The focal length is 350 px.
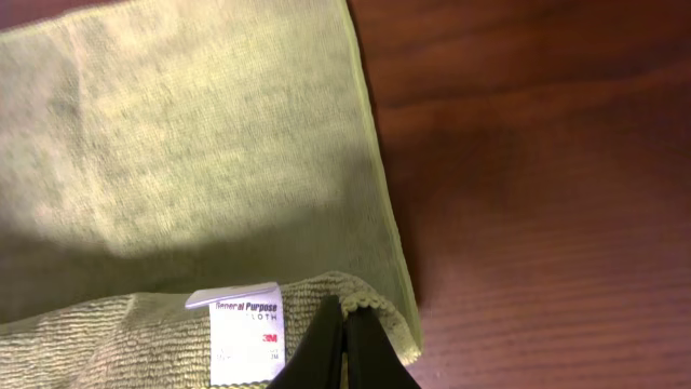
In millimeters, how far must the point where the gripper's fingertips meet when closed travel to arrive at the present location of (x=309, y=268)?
72

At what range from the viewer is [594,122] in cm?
15.2

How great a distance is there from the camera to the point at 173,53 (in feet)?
0.595

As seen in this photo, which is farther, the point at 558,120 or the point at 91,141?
the point at 91,141

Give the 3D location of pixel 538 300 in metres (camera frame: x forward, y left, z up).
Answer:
(0.151, -0.085, -0.047)

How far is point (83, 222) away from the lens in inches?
7.17

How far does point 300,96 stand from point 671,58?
162 mm

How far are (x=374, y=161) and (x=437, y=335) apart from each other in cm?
8.3

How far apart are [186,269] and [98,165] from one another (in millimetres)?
74

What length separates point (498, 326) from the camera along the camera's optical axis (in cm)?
15.2

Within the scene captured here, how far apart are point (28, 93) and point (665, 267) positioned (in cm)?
32.4

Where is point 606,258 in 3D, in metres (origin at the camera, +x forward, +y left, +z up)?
(0.148, -0.112, -0.028)

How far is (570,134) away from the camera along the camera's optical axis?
15.3 centimetres

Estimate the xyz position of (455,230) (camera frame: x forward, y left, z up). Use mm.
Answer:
(157, -51, -17)

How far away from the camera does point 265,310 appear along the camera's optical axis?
0.121 m

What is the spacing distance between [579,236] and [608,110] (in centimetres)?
5.6

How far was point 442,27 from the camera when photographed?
163 mm

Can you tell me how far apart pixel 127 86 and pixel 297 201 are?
11.1 centimetres

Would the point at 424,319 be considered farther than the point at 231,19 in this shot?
No

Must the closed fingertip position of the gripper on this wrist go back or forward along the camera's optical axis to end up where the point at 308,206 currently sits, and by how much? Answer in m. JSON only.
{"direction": "forward", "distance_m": 0.072}

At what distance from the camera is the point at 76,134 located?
18.7 centimetres

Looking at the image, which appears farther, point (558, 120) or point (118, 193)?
point (118, 193)

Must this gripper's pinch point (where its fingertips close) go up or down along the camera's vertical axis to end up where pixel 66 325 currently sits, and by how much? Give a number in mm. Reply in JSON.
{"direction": "down", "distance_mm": 24}

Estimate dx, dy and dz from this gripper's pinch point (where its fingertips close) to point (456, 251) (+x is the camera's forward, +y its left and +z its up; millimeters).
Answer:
(62, -51, 9)

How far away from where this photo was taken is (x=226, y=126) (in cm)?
17.4
